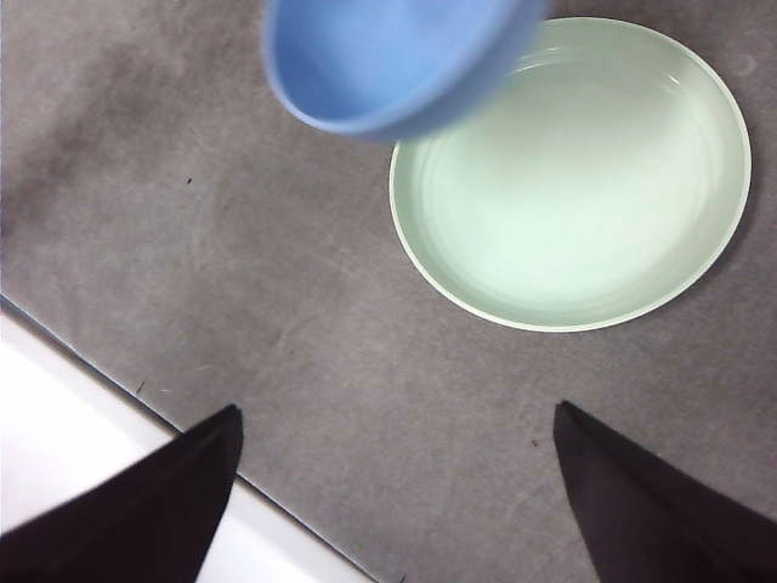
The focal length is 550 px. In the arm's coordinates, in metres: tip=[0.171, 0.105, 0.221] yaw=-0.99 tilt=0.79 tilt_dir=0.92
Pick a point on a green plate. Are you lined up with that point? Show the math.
Green plate: at (562, 211)
Spot straight below the gripper: (512, 468)
Error right in the picture ≈ 0.041 m
Error up in the picture ≈ 0.149 m
Picture right, in the arm's axes = (cos(yaw), sin(yaw)) = (cos(-0.99), sin(-0.99)) = (0.549, -0.836)
Picture up, in the arm's axes = (-sin(yaw), cos(yaw)) = (0.836, 0.549)
Move = error right × picture right + error up × picture up = 0.041 × (0.549, -0.836) + 0.149 × (0.836, 0.549) = (0.147, 0.048) m
New position = tip + move = (0.171, 0.105) + (0.147, 0.048) = (0.318, 0.153) m
Distance to move = √(0.147² + 0.048²) = 0.155 m
Lined up (within 0.02 m)? 0.155 ≥ 0.02, so no
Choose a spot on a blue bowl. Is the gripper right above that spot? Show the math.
Blue bowl: at (373, 69)
Spot straight below the gripper: (512, 468)
Error right in the picture ≈ -0.053 m
Error up in the picture ≈ 0.209 m
Picture right, in the arm's axes = (cos(yaw), sin(yaw)) = (cos(-0.99), sin(-0.99)) = (0.549, -0.836)
Picture up, in the arm's axes = (-sin(yaw), cos(yaw)) = (0.836, 0.549)
Move = error right × picture right + error up × picture up = -0.053 × (0.549, -0.836) + 0.209 × (0.836, 0.549) = (0.146, 0.159) m
New position = tip + move = (0.171, 0.105) + (0.146, 0.159) = (0.317, 0.264) m
Distance to move = √(0.146² + 0.159²) = 0.216 m
Lined up (within 0.02 m)? 0.216 ≥ 0.02, so no
